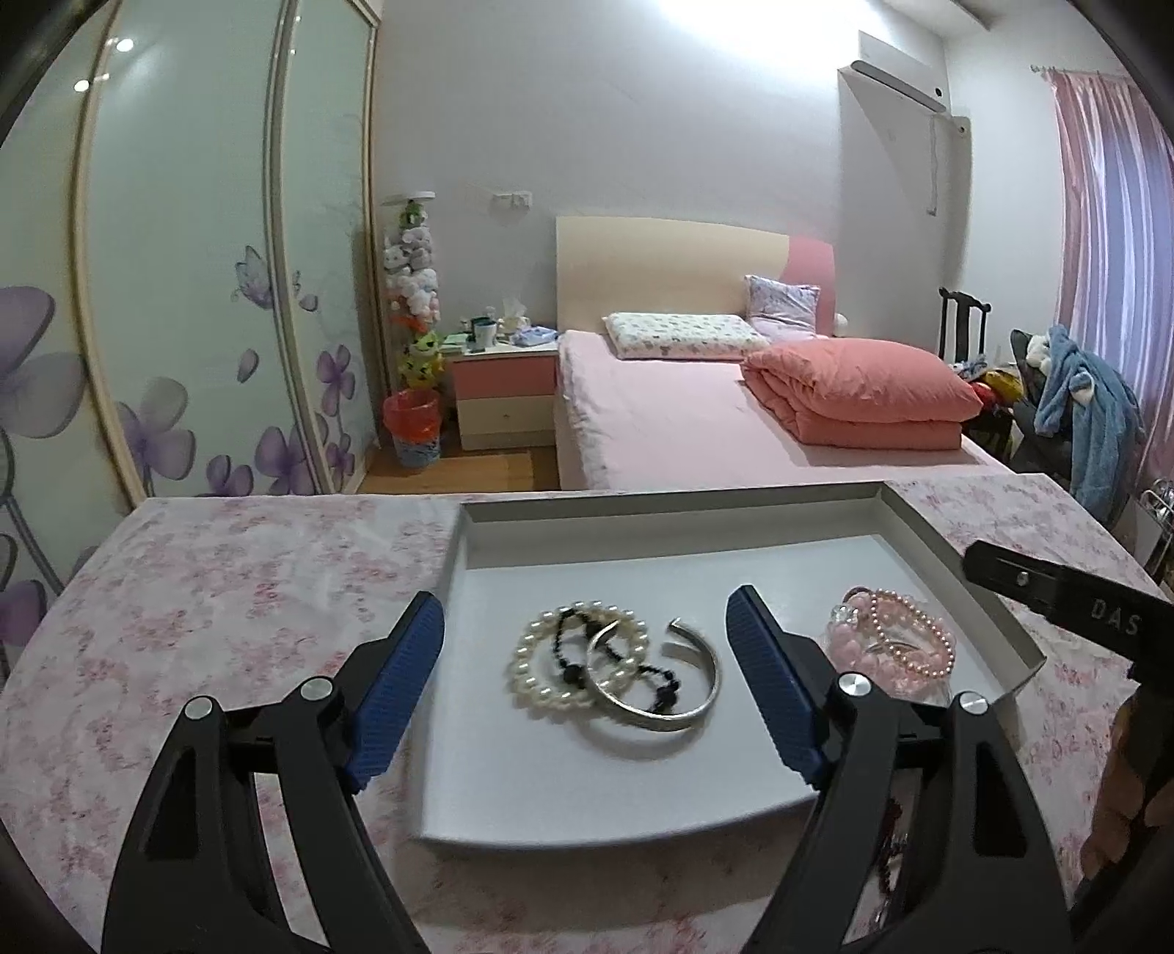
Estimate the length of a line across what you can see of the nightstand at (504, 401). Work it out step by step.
Physical size ≈ 46.6 cm
Endpoints: (501, 343), (507, 447)
Size in the image = √((507 - 501)² + (447 - 343)²) = 104 px
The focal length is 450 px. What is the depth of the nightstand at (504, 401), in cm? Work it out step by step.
Depth = focal length · physical size / size in the image = 450 · 46.6 / 104 = 201.6 cm
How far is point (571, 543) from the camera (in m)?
0.292
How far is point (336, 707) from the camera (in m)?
0.065
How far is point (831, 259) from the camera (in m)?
1.979
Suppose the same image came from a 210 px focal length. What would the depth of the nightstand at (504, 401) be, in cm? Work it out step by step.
Depth = focal length · physical size / size in the image = 210 · 46.6 / 104 = 94.1 cm
